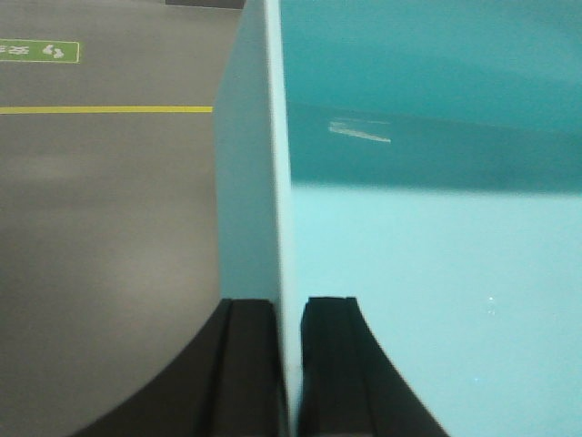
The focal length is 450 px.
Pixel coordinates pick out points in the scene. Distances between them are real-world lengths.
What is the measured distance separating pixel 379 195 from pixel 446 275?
5.5 cm

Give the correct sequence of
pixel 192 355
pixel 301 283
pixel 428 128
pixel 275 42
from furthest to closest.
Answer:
pixel 428 128 → pixel 301 283 → pixel 275 42 → pixel 192 355

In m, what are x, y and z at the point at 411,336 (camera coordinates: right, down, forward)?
(0.065, 0.068, 0.226)

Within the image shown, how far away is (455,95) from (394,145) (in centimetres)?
4.3

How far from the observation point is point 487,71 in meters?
0.24

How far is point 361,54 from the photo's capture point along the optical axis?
22.4 cm

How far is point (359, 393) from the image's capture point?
7.5 centimetres

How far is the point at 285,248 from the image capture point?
0.11m

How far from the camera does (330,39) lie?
21.2cm

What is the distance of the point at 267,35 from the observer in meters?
0.13

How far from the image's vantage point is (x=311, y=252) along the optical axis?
230 millimetres

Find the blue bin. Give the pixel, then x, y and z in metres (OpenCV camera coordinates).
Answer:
[436,273], at (0.081, 0.039, 0.236)

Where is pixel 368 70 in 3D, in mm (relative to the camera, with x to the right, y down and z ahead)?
(45, -66, 231)

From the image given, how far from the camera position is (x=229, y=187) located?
19.7 cm

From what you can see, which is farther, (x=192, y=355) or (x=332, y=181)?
(x=332, y=181)

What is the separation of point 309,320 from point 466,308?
0.552ft

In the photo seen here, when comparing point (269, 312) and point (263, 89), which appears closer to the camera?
point (269, 312)

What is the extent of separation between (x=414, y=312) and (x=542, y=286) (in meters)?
0.10
